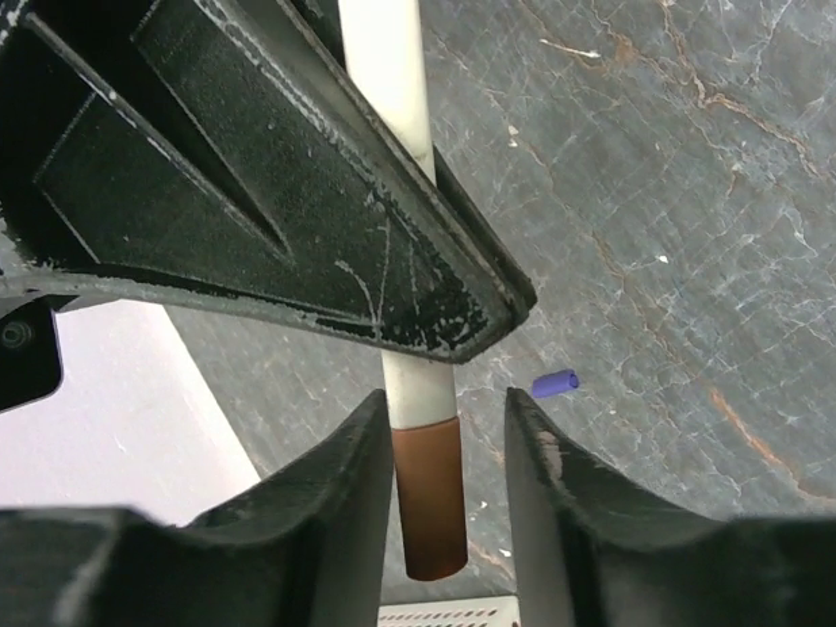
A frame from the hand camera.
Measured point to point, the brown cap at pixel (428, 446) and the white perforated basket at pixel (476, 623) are 443 mm apart.
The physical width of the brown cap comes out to 11 mm.
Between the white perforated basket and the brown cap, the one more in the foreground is the brown cap.
